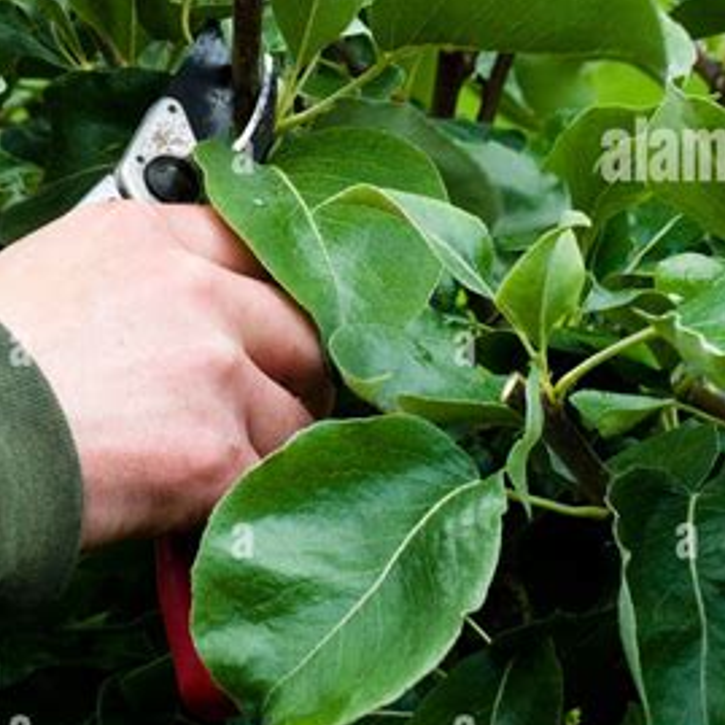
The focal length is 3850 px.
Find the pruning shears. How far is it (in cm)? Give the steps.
Location: (184, 184)
Opposite edges: (190, 712), (211, 22)
Apparent span = sqrt((211 - 190)**2 + (712 - 22)**2) = 690 px
True span ~ 20.5 cm
Depth = focal length * true span / apparent span = 3850 * 20.5 / 690 = 114.4 cm
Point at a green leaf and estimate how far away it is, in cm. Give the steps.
Location: (343, 570)
Opposite edges: (230, 691), (456, 451)
Apparent span = sqrt((456 - 230)**2 + (691 - 451)**2) = 330 px
True span ~ 8.5 cm
Depth = focal length * true span / apparent span = 3850 * 8.5 / 330 = 99.2 cm
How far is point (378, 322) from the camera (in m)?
1.051
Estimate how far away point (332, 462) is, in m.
1.010
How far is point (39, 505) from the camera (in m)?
1.069
